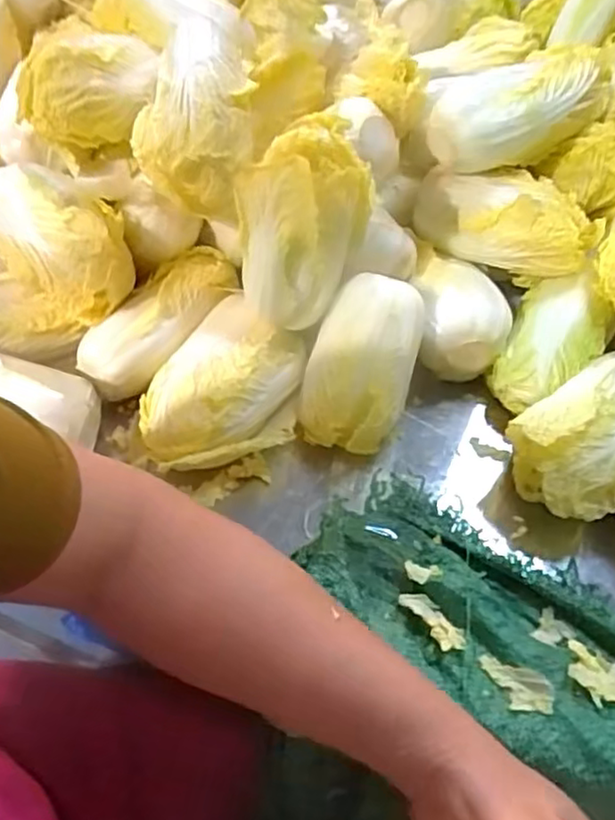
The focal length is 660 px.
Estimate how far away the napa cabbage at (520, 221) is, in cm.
49.1
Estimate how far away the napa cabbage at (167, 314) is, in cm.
47.8
